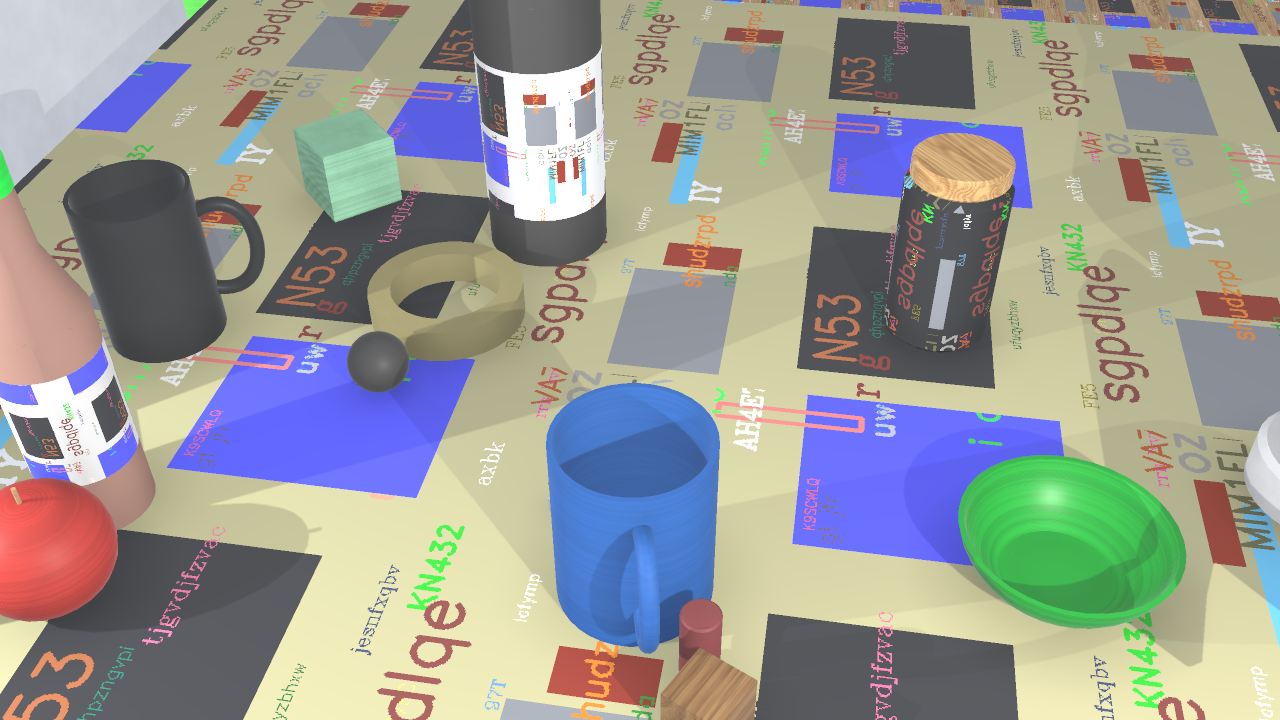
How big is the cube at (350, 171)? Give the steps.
True span ≈ 7.9 cm
Edge pixels: (334, 116), (363, 212)
Span in pixels = √((363 - 334)² + (212 - 116)²) = 100 px
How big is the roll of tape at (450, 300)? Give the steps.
True span ≈ 10.5 cm
Edge pixels: (370, 310), (523, 291)
Span in pixels = √((523 - 370)² + (310 - 291)²) = 154 px
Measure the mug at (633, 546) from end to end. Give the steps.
True span ≈ 13.8 cm
Edge pixels: (633, 383), (633, 646)
Span in pixels = 646 - 383 = 263 px
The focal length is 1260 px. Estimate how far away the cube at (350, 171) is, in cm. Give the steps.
Distance from the camera = focal length · true span / span in pixels = 1260 · 7.9 / 100 = 99.5 cm
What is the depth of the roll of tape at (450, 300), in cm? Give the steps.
Distance from the camera = focal length · true span / span in pixels = 1260 · 10.5 / 154 = 85.9 cm
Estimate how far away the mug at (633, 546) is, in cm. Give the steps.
Distance from the camera = focal length · true span / span in pixels = 1260 · 13.8 / 263 = 66.1 cm
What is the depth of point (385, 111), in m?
1.115
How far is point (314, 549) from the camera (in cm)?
71.7
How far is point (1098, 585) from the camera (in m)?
0.688
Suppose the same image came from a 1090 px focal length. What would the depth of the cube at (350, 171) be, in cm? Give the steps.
Distance from the camera = focal length · true span / span in pixels = 1090 · 7.9 / 100 = 86.1 cm
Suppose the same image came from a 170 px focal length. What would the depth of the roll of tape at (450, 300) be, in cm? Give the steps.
Distance from the camera = focal length · true span / span in pixels = 170 · 10.5 / 154 = 11.6 cm
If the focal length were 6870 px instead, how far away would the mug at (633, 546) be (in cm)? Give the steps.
Distance from the camera = focal length · true span / span in pixels = 6870 · 13.8 / 263 = 360.5 cm
